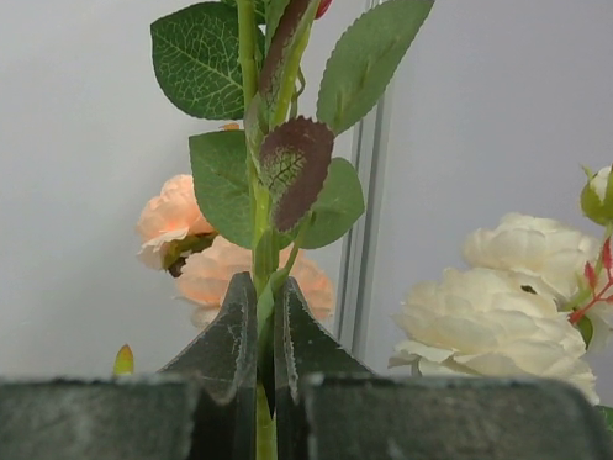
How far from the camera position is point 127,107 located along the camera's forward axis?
46.1 cm

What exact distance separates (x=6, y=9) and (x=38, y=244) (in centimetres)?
21.6

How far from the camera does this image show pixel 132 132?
1.535 feet

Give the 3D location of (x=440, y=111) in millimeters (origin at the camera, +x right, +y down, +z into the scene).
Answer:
(136, -120, 496)

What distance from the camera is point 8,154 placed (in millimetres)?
427

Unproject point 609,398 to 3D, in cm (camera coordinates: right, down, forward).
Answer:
(20.5, 11.4, 33.9)

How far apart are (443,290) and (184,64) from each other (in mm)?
141

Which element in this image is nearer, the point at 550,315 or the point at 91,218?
the point at 550,315

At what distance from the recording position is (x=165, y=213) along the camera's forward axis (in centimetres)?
25.2

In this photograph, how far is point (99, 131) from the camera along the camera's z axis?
0.455 meters

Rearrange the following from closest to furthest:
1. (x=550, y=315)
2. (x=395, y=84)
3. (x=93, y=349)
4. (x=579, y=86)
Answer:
(x=550, y=315), (x=579, y=86), (x=93, y=349), (x=395, y=84)

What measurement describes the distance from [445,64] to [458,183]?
0.122 meters

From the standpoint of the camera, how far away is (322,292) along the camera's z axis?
0.242m

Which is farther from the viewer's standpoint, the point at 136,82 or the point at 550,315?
the point at 136,82

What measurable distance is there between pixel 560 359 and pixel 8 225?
456 millimetres

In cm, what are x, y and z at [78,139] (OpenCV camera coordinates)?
(-22.0, -8.7, 44.9)

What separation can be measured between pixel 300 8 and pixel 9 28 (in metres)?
0.432

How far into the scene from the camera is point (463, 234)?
465mm

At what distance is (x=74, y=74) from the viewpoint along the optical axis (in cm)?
43.8

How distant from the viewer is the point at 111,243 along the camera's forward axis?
1.567ft

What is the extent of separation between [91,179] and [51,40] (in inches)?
5.22

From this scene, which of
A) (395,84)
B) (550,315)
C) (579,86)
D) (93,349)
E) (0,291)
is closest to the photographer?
(550,315)
